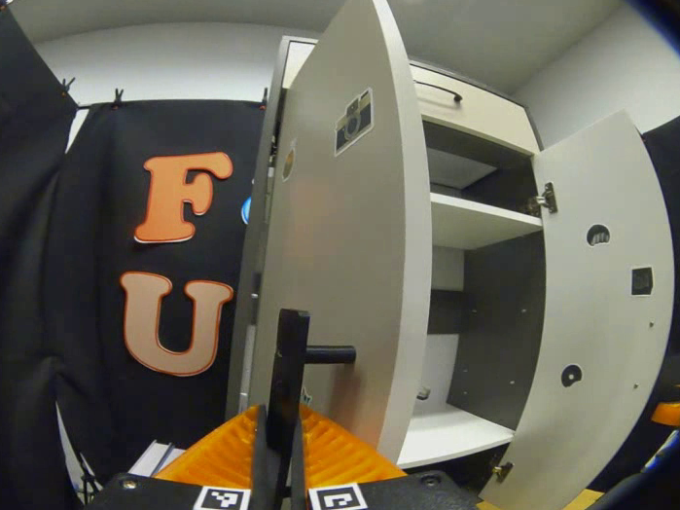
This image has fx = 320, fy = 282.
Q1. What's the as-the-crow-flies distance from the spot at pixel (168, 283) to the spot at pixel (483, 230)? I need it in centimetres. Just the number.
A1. 30.2

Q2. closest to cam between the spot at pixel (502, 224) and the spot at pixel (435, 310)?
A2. spot at pixel (502, 224)

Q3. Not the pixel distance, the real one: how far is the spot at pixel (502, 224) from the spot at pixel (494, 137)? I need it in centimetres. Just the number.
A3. 6.5

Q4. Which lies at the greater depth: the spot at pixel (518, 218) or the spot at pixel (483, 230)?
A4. spot at pixel (483, 230)

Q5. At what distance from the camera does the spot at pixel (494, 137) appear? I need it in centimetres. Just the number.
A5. 17.9

